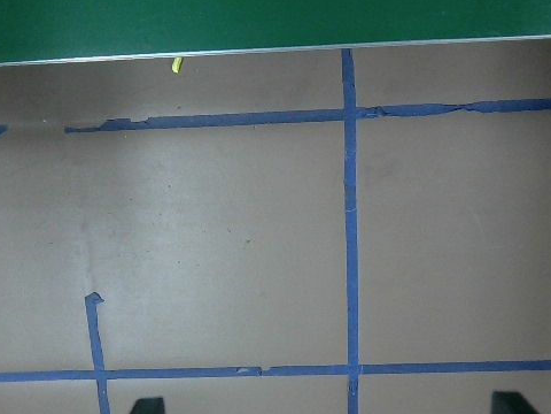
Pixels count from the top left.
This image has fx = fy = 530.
What depth would a depth sensor at the camera report for point <20, 391>?
A. 12.8 inches
B. 21.0 inches
C. 4.8 inches
D. 7.9 inches
-> B
What depth would a depth sensor at the camera report for point <388, 289>?
A. 19.2 inches
B. 10.7 inches
-> A
What depth would a depth sensor at the camera report for point <520, 131>?
A. 17.8 inches
B. 12.6 inches
-> A
What depth would a depth sensor at the camera report for point <333, 143>?
A. 170.5 inches
B. 18.3 inches
C. 38.4 inches
D. 80.9 inches
-> B
What depth would a depth sensor at the camera report for point <116, 160>?
A. 38.6 inches
B. 55.3 inches
C. 27.0 inches
D. 18.8 inches
-> D
